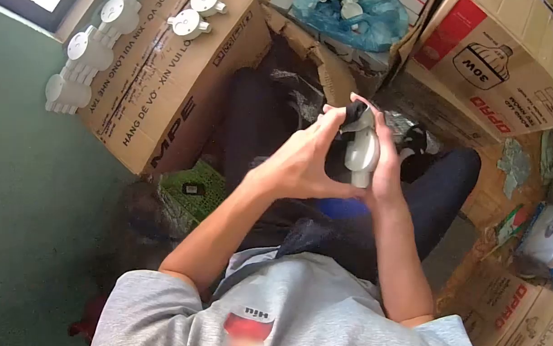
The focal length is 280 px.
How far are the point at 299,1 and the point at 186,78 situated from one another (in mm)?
454

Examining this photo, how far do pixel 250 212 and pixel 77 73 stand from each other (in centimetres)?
52.6

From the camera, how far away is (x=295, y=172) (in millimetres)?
373

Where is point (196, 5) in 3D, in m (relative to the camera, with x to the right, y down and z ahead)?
(-0.176, -0.359, 0.510)

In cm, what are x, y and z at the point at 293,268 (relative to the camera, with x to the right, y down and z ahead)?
(2.3, 13.4, 37.8)

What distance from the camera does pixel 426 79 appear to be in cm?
70.9

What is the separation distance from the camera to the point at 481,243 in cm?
104.1

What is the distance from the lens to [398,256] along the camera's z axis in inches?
15.07

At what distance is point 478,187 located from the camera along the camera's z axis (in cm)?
101.2

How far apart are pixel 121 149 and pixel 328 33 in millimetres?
661

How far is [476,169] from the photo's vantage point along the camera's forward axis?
55.7cm

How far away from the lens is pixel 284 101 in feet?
3.538

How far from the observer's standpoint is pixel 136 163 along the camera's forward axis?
0.564 meters

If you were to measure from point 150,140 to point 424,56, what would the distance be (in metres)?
0.737

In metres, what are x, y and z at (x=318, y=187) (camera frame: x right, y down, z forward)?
(0.057, 0.020, 0.377)

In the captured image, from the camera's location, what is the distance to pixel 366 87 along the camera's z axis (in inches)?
38.56

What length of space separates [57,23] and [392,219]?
817 millimetres
